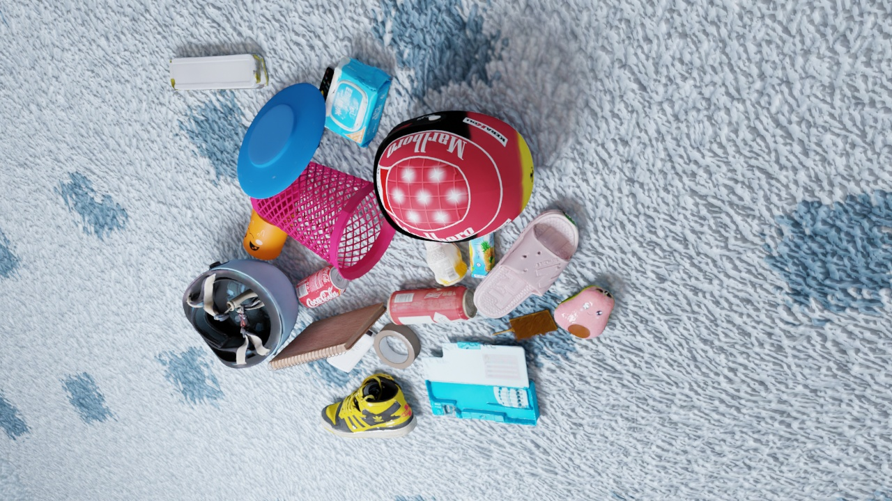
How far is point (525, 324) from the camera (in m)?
1.171
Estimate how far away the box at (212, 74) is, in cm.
119.8
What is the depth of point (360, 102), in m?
1.058
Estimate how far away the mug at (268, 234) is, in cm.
129.3
